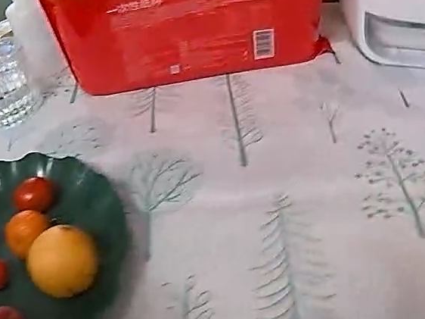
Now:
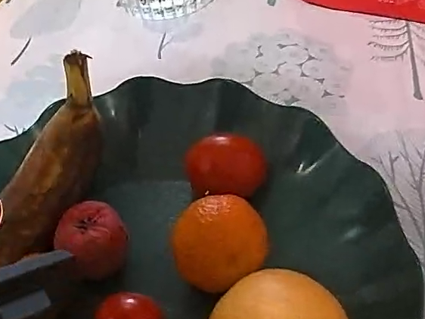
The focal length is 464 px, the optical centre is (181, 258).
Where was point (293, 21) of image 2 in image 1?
[84, 109]
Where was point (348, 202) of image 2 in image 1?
[94, 194]
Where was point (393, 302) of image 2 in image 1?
[115, 232]
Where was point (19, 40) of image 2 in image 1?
out of view
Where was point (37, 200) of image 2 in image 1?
out of view
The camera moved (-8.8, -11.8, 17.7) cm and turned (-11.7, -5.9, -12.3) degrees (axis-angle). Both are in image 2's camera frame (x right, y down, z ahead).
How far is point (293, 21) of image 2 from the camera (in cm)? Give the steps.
Same point in image 1: (84, 109)
Lens distortion: too large to triangulate
Estimated depth ≈ 28.0 cm
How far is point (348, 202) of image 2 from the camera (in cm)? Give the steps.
Same point in image 1: (94, 194)
Lens distortion: too large to triangulate
Estimated depth ≈ 19.8 cm
